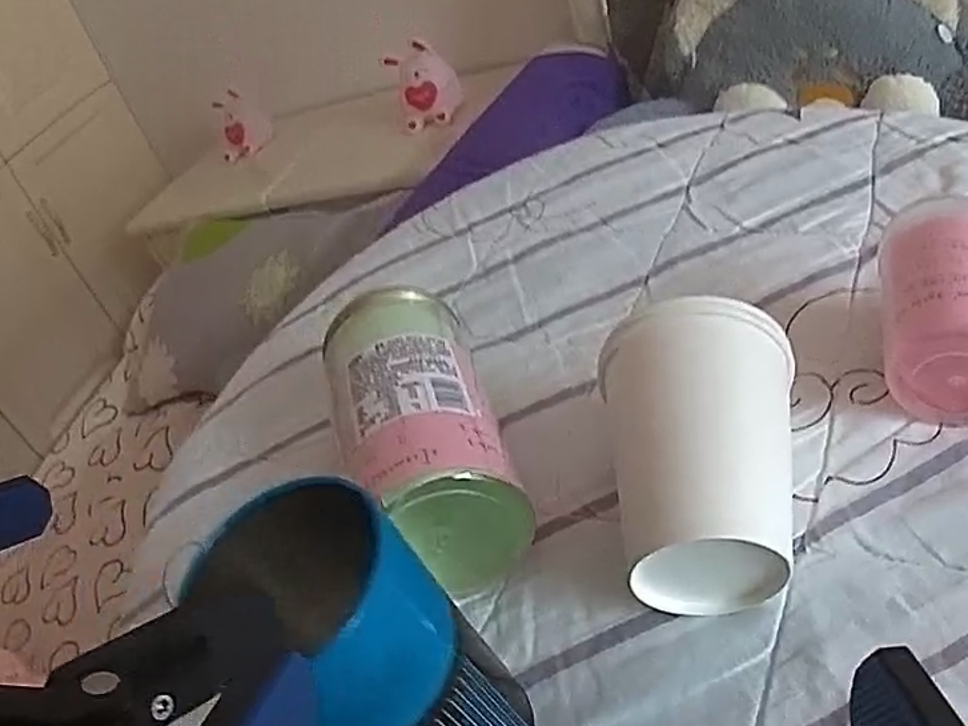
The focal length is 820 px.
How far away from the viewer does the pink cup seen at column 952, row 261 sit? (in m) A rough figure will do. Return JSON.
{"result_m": 0.28}
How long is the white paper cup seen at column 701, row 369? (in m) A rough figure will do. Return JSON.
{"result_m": 0.11}
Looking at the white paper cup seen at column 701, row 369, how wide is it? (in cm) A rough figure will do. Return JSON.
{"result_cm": 6}
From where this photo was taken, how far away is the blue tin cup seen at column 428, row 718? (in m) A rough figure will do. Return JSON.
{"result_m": 0.21}
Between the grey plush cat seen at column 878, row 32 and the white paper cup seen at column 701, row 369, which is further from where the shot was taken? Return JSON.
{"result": "grey plush cat"}
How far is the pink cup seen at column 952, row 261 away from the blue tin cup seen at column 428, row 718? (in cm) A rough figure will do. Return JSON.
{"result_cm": 24}
